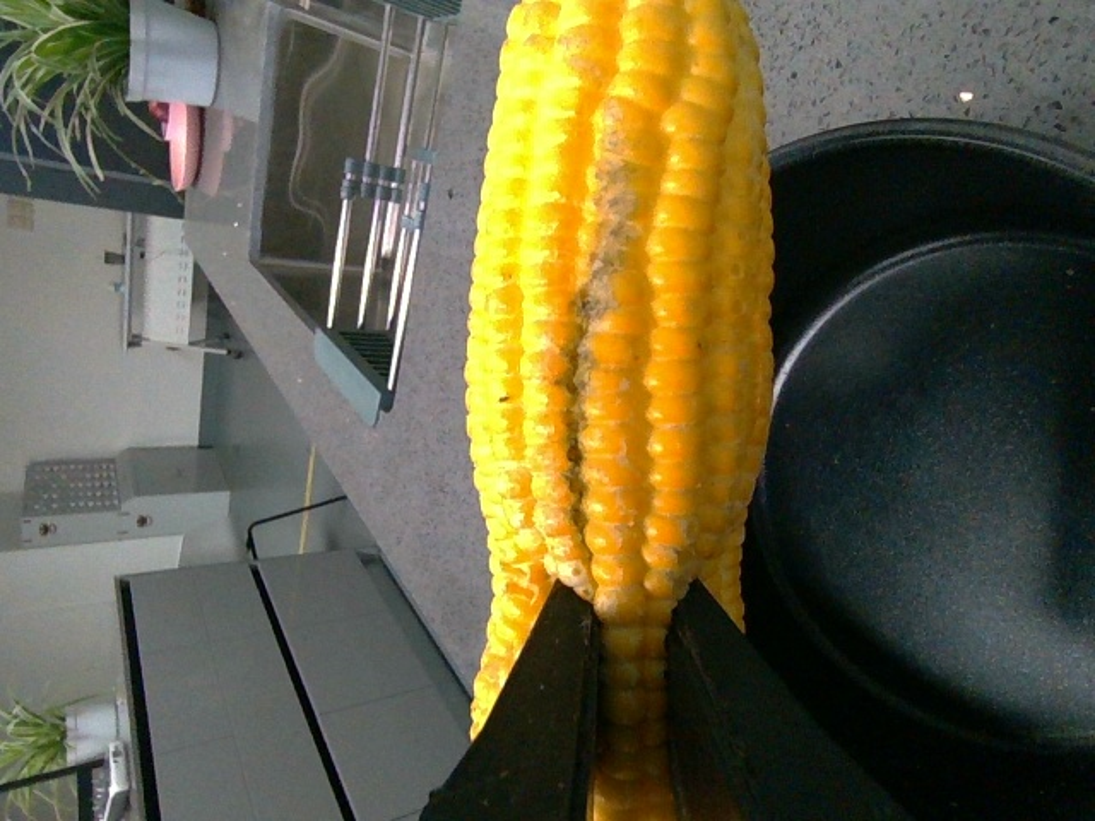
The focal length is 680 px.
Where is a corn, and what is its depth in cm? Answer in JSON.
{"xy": [618, 375], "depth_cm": 8.3}
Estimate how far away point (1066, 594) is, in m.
0.17
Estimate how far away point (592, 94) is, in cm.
8.3
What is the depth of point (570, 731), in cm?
6.5
